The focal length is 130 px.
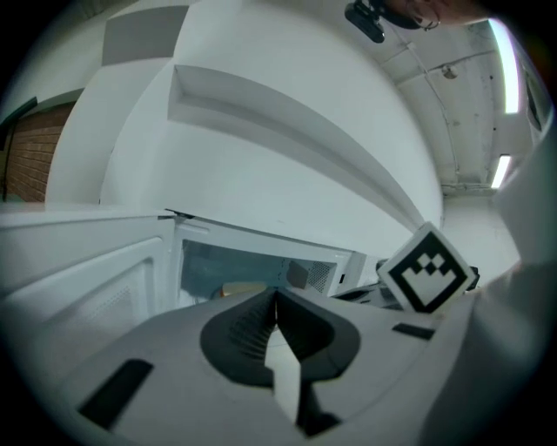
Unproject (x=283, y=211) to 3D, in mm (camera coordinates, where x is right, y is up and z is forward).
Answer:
(20, 53, 565)

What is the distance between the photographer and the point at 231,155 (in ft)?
1.526

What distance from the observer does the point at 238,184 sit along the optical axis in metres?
0.486

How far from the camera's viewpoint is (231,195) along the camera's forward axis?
1.579 feet

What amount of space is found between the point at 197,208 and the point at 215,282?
27.1 centimetres

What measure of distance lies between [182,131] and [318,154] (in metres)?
0.625

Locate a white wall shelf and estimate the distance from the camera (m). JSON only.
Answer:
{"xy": [287, 122], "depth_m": 0.508}

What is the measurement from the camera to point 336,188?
669mm

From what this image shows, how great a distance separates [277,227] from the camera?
0.561 metres

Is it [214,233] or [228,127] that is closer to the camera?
[214,233]

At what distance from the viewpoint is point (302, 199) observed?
0.596 m

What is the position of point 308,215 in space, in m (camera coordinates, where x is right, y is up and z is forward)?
(0.142, 0.038, 0.615)

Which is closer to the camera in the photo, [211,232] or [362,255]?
[211,232]

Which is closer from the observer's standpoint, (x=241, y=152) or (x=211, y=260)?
(x=211, y=260)

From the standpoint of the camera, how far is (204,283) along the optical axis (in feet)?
1.075

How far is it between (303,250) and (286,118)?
0.571 m

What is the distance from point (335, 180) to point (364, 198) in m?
0.286

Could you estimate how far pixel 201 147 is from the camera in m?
0.418
